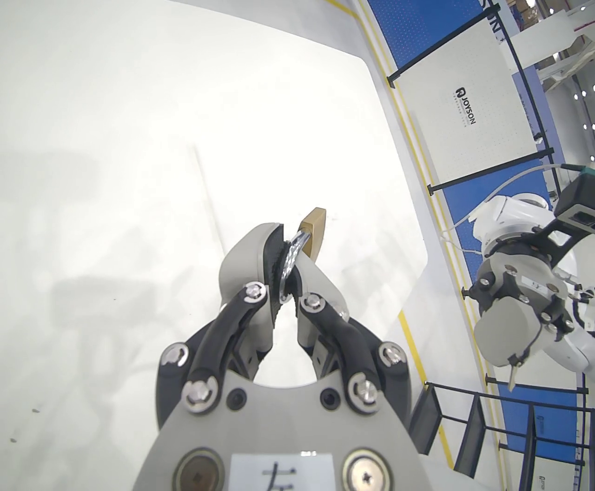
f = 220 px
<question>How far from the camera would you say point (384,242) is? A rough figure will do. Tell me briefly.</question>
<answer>0.48 metres from the camera.</answer>
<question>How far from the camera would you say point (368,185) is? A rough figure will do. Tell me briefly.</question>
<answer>0.47 metres from the camera.</answer>
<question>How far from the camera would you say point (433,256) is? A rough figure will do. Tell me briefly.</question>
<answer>2.61 metres from the camera.</answer>
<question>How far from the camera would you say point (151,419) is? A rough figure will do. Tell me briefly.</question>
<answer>0.18 metres from the camera.</answer>
